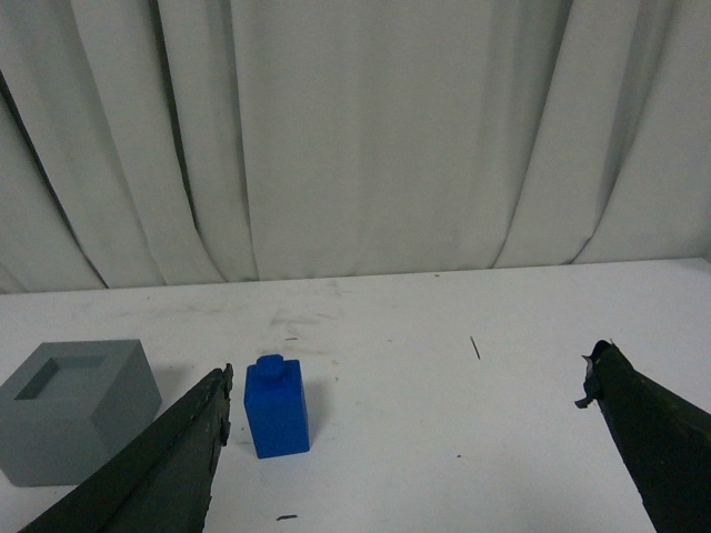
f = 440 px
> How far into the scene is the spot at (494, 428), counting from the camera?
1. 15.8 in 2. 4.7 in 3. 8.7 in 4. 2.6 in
1
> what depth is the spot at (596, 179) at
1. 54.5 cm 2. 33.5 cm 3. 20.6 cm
1
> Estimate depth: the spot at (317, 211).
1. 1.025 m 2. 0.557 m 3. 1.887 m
2
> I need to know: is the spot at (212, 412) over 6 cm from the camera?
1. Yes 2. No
1
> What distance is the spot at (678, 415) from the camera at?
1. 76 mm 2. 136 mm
1
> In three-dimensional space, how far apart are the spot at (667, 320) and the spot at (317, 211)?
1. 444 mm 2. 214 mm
1
